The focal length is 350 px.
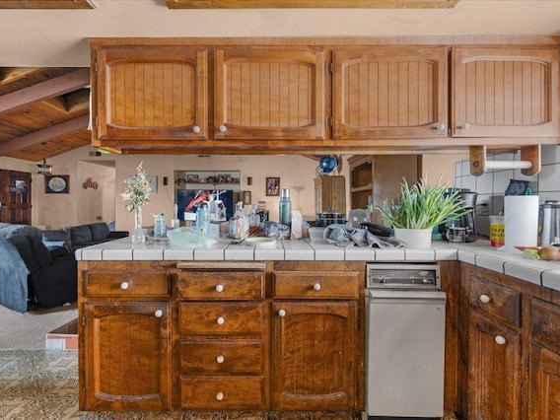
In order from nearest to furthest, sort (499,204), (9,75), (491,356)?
(491,356) < (499,204) < (9,75)

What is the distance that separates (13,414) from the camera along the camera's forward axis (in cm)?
177

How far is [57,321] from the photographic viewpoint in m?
3.25

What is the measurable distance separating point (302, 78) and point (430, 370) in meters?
1.59

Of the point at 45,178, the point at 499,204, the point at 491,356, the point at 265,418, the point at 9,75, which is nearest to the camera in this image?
the point at 491,356

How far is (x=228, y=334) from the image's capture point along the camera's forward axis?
1631 mm

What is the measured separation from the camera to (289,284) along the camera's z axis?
5.34ft

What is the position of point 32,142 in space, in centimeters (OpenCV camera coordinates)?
(-500, -136, 680)

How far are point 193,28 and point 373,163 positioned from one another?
225cm

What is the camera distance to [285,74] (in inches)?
74.3

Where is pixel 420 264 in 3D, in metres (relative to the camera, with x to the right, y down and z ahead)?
(0.67, 0.26, 1.67)

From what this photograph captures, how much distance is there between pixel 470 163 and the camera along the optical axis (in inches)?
80.3

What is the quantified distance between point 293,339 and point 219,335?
0.35 meters

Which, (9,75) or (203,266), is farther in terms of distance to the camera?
(9,75)

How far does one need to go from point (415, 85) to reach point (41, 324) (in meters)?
3.66

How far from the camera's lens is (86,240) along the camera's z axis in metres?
5.59

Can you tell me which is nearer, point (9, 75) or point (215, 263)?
point (215, 263)

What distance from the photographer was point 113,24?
1710mm

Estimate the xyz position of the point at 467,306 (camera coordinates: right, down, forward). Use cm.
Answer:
(85, 44, 161)

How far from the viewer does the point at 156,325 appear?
1.62 m

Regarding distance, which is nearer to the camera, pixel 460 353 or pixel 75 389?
pixel 460 353

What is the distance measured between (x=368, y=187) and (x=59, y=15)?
3207mm

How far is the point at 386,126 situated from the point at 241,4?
0.96 metres
